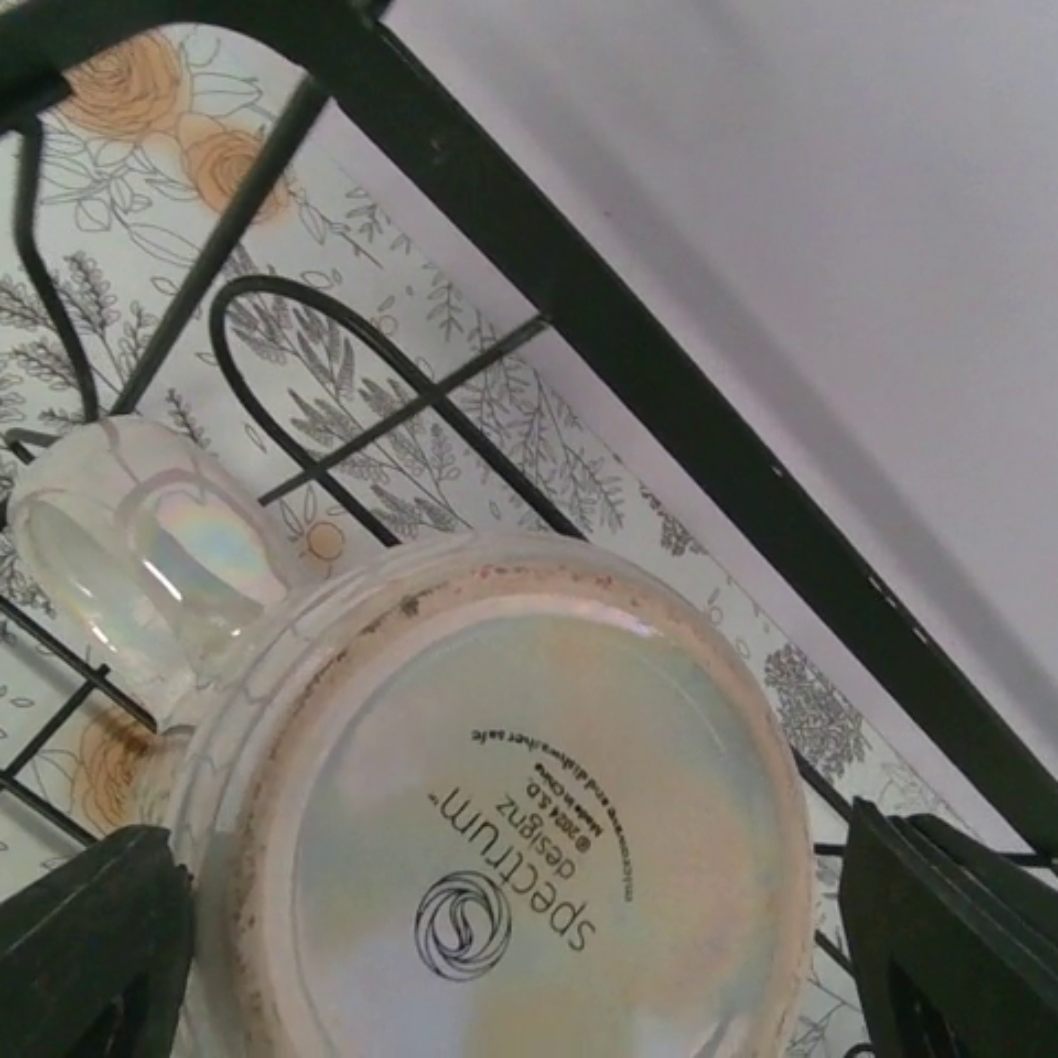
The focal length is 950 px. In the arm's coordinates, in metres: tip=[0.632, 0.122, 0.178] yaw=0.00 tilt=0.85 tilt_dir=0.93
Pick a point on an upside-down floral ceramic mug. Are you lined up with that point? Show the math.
Upside-down floral ceramic mug: at (505, 816)
Spot straight below the gripper: (447, 855)
Error right in the image ≈ 0.007 m
Error up in the image ≈ 0.004 m
Image right, in the arm's axes = (cos(yaw), sin(yaw)) = (cos(0.00), sin(0.00)) = (1.000, 0.000)
Image up, in the arm's axes = (-sin(yaw), cos(yaw)) = (0.000, 1.000)
Move = error right × image right + error up × image up = 0.007 × (1.000, 0.000) + 0.004 × (0.000, 1.000) = (0.007, 0.004) m
Goal = tip + move = (0.632, 0.122) + (0.007, 0.004) = (0.639, 0.126) m
Distance to move = √(0.007² + 0.004²) = 0.008 m
Lined up (within 0.02 m)? 0.008 < 0.02, so yes
